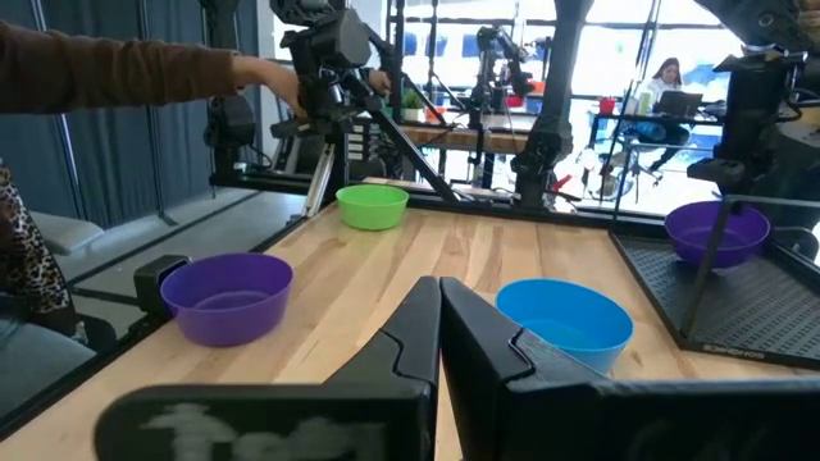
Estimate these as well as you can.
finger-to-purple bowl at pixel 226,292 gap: 40.1 centimetres
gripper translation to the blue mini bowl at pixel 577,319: Right by 15.9 centimetres, down by 17.7 centimetres, forward by 26.2 centimetres
